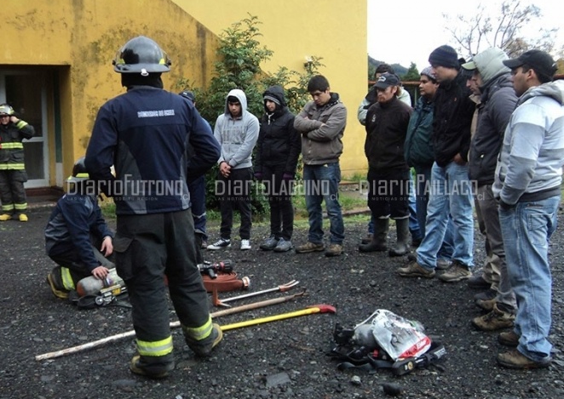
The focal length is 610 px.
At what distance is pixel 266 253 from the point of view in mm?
7748

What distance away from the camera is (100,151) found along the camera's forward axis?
4008 mm

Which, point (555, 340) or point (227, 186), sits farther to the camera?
point (227, 186)

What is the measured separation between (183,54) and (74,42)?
192 cm

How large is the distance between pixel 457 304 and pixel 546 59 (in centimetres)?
240

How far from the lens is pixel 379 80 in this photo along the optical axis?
6.99 m

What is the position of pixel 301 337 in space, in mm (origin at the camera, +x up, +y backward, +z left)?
(-1103, -4864, -153)

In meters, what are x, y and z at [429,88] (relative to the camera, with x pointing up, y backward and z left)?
(1.17, -6.39, -1.55)

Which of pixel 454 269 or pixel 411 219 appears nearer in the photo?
pixel 454 269

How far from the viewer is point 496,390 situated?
3.96 metres

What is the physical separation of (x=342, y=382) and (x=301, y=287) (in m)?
2.16

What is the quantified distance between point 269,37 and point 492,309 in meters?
10.5

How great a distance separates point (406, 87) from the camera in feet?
52.4

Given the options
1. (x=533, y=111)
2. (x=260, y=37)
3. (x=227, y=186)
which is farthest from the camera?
(x=260, y=37)

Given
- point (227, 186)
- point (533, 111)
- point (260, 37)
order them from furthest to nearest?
point (260, 37), point (227, 186), point (533, 111)

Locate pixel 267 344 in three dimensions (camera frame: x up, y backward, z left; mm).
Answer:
(-1128, -4737, 116)

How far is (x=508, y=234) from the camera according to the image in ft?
14.1

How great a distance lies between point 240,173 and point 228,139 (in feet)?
1.51

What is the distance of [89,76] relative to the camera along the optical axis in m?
10.7

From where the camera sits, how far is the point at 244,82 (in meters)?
11.1

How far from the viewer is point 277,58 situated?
1436 cm

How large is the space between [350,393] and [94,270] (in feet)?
8.80

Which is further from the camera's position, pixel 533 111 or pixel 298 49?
pixel 298 49
